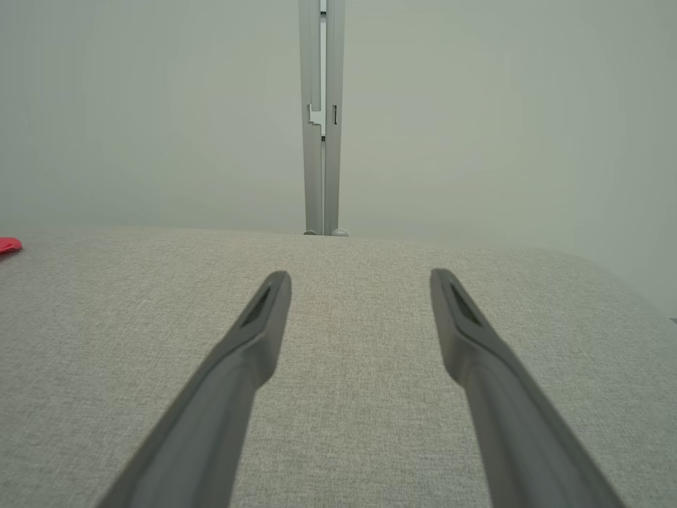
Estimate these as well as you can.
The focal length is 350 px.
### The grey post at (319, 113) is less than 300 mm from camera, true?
No.

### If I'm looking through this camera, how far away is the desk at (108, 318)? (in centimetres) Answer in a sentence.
In this image, the depth of the desk at (108, 318) is roughly 29.9 cm.

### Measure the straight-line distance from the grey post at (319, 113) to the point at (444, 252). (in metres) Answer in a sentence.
As the crow flies, the grey post at (319, 113) to the point at (444, 252) is 0.396 m.

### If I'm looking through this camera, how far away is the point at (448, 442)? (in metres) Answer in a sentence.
The estimated depth of the point at (448, 442) from the camera is 0.214 m.

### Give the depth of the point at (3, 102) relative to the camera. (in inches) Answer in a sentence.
Relative to the camera, the point at (3, 102) sits at a depth of 27.9 in.

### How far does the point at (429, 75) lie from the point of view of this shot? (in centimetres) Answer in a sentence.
The estimated depth of the point at (429, 75) from the camera is 62.9 cm.

